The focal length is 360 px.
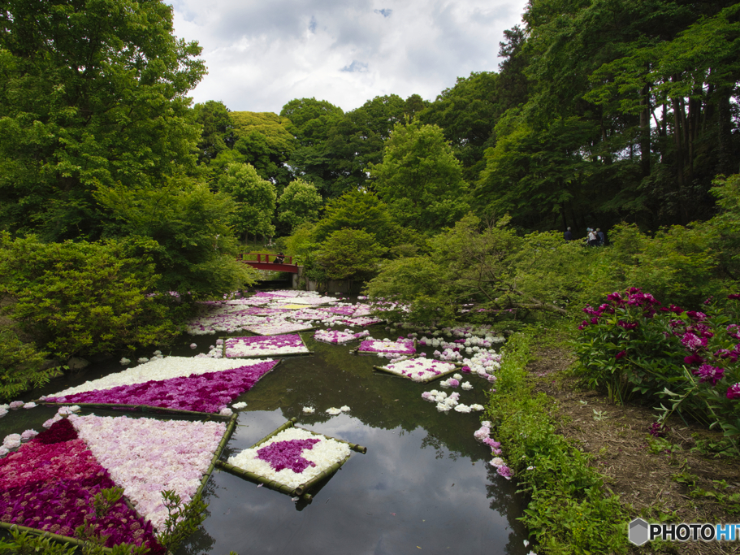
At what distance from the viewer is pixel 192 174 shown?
14.6 m

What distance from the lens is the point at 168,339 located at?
8.66 metres

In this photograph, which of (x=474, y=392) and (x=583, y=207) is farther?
(x=583, y=207)

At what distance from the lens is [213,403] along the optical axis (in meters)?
5.17

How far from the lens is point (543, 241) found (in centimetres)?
1119

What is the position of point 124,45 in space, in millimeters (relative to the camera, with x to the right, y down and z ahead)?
(-7945, -7487, 11274)

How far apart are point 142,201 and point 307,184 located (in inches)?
1131

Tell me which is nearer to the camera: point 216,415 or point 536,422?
point 536,422

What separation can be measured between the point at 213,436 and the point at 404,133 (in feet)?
78.5

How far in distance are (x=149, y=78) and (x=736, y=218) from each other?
15326mm

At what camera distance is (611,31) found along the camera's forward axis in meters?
14.8

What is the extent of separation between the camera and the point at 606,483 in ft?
9.82

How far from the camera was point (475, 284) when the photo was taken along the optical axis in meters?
9.72

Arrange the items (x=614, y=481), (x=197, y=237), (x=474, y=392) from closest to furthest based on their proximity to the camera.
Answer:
(x=614, y=481) → (x=474, y=392) → (x=197, y=237)

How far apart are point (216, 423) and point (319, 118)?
47.6m

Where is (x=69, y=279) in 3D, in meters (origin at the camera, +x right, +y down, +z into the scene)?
(-5.31, 0.04, 6.11)

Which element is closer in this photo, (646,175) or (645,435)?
(645,435)

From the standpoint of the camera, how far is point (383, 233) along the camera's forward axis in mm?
19877

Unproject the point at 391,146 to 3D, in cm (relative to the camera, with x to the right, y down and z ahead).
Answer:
(146, -905, 2493)

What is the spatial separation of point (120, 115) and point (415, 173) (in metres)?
16.2

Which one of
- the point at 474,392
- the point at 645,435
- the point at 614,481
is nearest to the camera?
the point at 614,481

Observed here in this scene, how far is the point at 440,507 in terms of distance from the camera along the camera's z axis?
10.9 ft

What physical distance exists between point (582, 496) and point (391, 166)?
22859 mm
